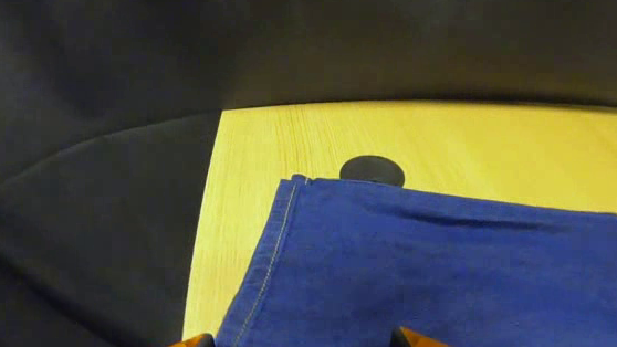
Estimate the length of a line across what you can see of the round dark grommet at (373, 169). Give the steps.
Real size ≈ 5.4 cm
Edge pixels: (343, 165), (404, 173)
Size in pixels = √((404 − 343)² + (173 − 165)²) = 62 px
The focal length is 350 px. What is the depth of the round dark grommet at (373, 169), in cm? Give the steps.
Distance = focal length × real size / size in pixels = 350 × 5.4 / 62 = 30.5 cm
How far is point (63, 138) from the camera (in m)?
0.361
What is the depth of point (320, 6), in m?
0.284
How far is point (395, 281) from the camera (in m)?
0.208
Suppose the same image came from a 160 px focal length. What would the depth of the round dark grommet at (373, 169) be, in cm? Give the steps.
Distance = focal length × real size / size in pixels = 160 × 5.4 / 62 = 13.9 cm
